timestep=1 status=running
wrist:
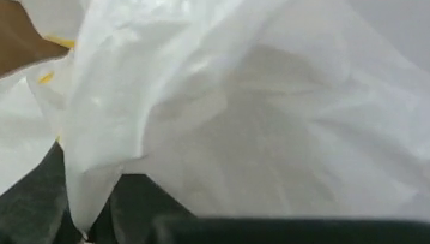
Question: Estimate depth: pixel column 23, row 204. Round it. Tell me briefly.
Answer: Its depth is about 8 centimetres.

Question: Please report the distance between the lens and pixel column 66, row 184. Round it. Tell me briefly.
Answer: 9 centimetres or so.

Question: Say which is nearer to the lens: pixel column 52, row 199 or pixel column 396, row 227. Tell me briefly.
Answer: Pixel column 396, row 227 is nearer.

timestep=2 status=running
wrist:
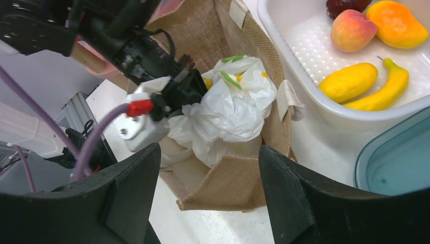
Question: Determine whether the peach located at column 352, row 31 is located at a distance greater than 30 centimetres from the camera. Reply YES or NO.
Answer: YES.

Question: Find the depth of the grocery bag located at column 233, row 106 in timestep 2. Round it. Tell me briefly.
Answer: It's about 28 centimetres away.

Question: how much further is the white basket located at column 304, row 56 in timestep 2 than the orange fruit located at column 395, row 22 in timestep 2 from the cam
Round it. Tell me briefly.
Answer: Just about 10 centimetres.

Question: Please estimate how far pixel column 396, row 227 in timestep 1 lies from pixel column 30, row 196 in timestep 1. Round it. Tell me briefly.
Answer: The distance is about 6 centimetres.

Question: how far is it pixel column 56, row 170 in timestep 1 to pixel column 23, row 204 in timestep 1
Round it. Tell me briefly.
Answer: Looks like 2 centimetres.

